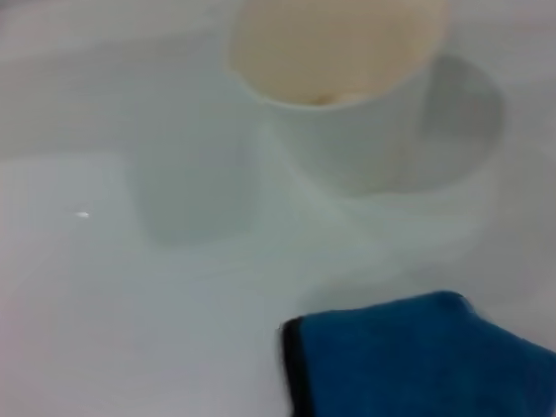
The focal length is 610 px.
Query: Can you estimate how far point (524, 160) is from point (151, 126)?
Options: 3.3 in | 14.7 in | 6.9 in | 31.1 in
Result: 6.9 in
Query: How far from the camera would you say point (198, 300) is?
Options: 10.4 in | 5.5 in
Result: 10.4 in
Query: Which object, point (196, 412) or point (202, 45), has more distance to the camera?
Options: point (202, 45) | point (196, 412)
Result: point (202, 45)
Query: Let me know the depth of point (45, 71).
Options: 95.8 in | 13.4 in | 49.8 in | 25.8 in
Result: 13.4 in
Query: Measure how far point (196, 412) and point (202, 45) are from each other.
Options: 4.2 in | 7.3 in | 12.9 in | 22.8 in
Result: 7.3 in
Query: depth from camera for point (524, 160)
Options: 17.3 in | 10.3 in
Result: 10.3 in
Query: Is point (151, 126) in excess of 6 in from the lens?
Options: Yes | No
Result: Yes
